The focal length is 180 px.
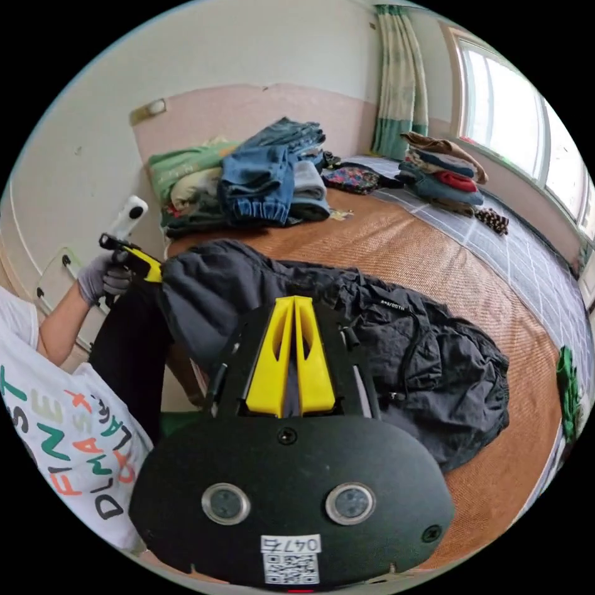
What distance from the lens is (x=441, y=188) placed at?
651 mm

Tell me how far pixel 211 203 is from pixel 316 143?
69.2 cm

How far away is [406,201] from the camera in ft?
2.421

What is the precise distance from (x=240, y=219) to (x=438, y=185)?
39.73 inches

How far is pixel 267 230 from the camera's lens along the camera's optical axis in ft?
1.873

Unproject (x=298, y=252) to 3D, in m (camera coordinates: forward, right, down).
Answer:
(0.502, 0.002, -0.131)

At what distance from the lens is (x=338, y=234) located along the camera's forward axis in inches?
21.71

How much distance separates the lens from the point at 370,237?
53.7 centimetres

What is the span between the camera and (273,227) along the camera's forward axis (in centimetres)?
58.3

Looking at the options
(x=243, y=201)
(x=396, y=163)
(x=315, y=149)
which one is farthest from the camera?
(x=396, y=163)

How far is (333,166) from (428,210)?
2.717 ft

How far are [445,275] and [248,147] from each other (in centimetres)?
99.9

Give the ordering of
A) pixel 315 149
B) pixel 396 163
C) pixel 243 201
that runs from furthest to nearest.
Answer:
pixel 396 163, pixel 315 149, pixel 243 201

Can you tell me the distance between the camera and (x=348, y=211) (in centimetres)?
66.0

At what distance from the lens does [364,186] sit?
789mm

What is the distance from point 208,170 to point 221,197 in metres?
0.612

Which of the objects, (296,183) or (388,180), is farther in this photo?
(388,180)

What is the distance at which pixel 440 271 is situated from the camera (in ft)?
1.421

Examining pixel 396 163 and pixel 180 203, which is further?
pixel 396 163

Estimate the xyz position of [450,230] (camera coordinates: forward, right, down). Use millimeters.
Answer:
(578, 682, -303)

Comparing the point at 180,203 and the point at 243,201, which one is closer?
the point at 243,201

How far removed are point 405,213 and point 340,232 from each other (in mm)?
385

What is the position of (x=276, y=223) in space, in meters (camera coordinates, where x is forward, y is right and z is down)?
(0.534, -0.068, -0.234)
